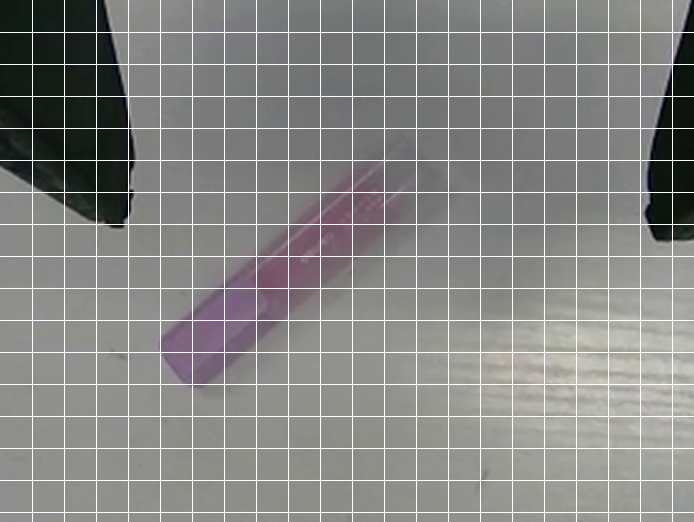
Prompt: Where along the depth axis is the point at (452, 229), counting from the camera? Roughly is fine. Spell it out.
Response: thirty-four centimetres

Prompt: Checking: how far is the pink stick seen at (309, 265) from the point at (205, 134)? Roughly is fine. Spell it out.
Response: seven centimetres

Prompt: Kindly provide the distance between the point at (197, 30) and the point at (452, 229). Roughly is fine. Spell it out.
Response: twelve centimetres

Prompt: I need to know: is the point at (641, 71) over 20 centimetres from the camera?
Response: yep

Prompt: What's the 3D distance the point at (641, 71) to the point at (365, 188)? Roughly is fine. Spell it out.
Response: ten centimetres

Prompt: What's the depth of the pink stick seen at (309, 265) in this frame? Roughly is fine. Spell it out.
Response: thirty-four centimetres

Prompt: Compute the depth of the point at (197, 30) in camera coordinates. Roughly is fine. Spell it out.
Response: thirty-six centimetres

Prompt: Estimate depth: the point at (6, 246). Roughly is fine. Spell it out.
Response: thirty-seven centimetres

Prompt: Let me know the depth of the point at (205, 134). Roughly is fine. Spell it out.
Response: thirty-six centimetres

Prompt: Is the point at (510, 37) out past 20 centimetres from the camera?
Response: yep

